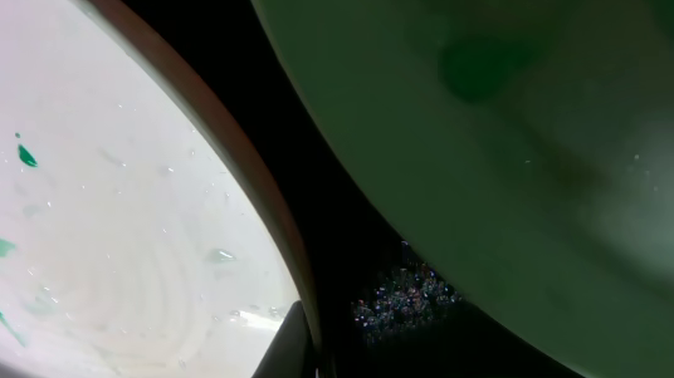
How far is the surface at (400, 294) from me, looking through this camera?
about 10.0cm
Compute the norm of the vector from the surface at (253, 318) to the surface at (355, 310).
about 2.7cm
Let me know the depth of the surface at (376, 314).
about 10.4cm
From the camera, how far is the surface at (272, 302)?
about 10.0cm
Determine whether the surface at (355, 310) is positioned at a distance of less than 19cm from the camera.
yes
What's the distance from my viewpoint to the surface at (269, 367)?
about 6.3cm
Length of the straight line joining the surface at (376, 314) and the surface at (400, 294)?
about 0.9cm
